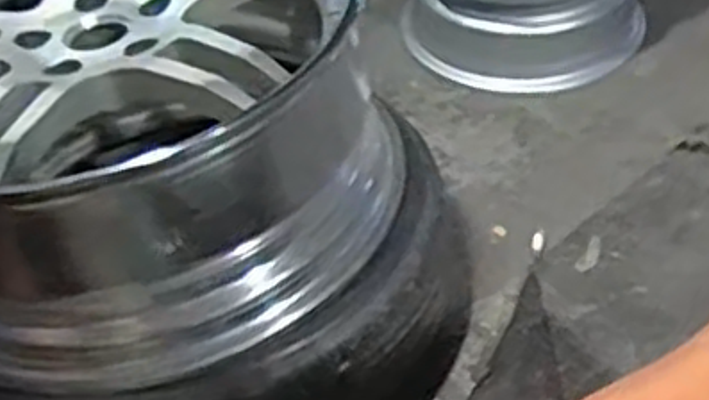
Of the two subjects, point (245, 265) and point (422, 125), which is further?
point (422, 125)

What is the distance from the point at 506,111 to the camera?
1412 mm

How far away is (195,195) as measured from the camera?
2.836 ft

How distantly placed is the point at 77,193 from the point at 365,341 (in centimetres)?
29.6

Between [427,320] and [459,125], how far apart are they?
42.9 centimetres

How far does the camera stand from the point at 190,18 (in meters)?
1.011

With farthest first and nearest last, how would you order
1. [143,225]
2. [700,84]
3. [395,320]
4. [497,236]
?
[700,84] → [497,236] → [395,320] → [143,225]

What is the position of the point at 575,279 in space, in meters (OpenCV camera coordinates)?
(0.245, 0.089, 1.164)

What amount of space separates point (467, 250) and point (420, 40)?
1.420 feet

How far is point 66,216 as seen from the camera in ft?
2.788

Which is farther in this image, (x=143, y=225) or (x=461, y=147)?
(x=461, y=147)

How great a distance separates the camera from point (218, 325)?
944 mm

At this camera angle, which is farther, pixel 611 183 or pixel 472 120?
pixel 472 120

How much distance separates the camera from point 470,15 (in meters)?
1.485

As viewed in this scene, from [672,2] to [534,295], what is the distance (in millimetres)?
762

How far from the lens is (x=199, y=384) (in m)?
0.951

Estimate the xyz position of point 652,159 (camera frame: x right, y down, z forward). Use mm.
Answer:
(368, -49, 1282)

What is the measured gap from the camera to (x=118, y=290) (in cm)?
91.4

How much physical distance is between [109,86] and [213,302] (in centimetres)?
20.4

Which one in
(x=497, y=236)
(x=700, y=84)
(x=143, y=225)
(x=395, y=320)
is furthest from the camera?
(x=700, y=84)

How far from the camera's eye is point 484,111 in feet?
4.667

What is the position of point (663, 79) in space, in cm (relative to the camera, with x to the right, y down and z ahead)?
(41.6, -16.3, 139.5)

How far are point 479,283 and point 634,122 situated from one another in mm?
328
